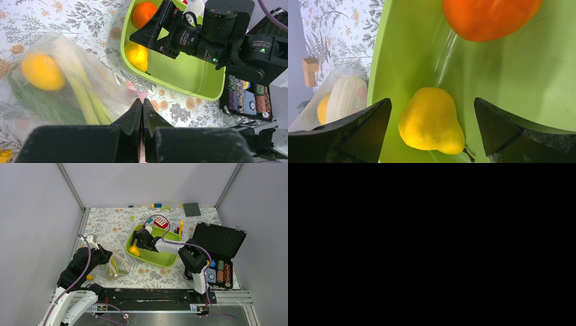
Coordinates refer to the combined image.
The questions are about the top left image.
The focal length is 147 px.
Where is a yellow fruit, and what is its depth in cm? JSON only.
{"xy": [42, 71], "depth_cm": 26.5}
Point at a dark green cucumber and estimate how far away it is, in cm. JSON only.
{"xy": [34, 102], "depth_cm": 29.0}
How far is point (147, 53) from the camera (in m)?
0.390
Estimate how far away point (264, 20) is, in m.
0.474
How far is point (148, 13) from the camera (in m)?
0.416
